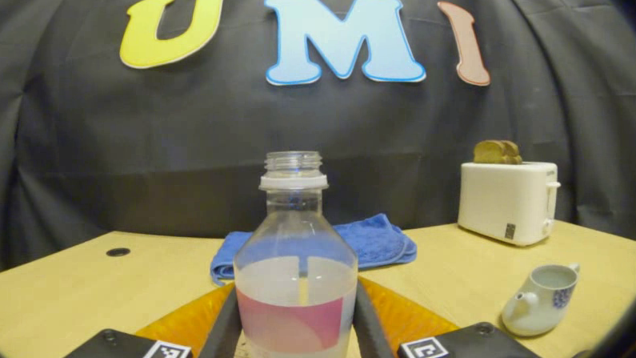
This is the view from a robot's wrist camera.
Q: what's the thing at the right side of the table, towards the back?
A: it's a toaster with bread sticking out of the top.
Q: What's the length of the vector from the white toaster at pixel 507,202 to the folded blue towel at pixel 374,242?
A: 0.284 m
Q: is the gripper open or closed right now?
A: closed around a bottle
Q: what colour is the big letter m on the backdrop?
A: the letter m is light blue.
